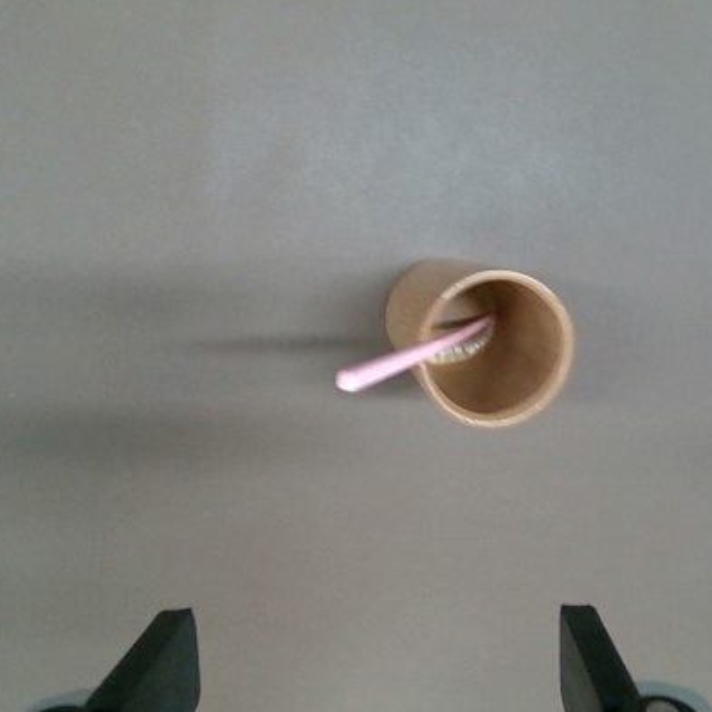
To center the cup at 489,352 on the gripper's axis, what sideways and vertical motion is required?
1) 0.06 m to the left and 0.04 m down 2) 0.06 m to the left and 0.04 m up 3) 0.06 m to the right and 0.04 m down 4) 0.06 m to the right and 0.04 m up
4)
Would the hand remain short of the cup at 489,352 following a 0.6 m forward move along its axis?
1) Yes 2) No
2)
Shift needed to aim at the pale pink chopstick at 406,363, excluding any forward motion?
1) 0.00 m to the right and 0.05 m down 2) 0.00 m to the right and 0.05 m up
2)
